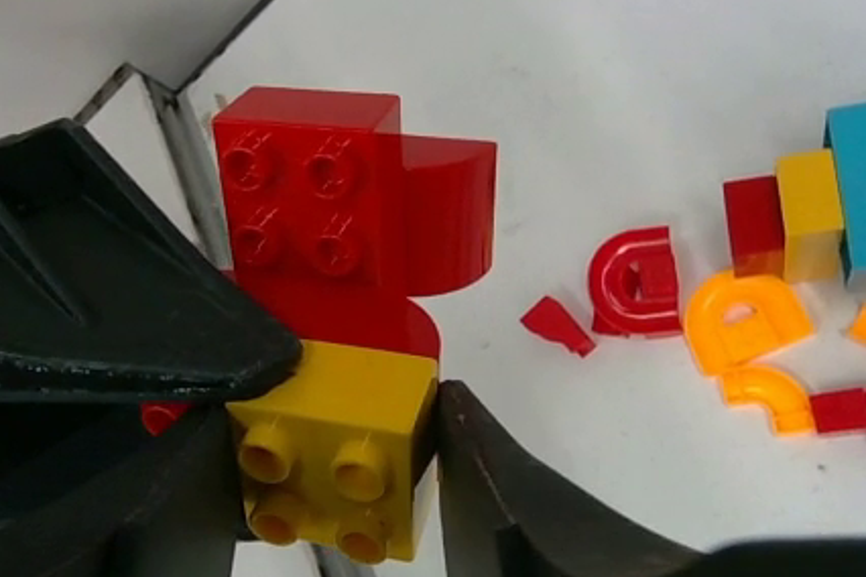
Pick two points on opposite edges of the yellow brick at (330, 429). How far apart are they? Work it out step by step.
True size ≈ 3.4 cm
Edge pixels: (315, 540), (343, 345)
Size in the image = √((343 − 315)² + (540 − 345)²) = 197 px
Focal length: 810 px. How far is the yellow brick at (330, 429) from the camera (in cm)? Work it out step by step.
Distance = focal length × true size ÷ size in the image = 810 × 3.4 ÷ 197 = 14.0 cm
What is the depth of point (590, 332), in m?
0.390
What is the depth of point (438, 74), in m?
0.488
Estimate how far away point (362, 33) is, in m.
0.535
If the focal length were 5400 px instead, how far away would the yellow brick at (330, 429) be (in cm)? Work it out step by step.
Distance = focal length × true size ÷ size in the image = 5400 × 3.4 ÷ 197 = 93.2 cm
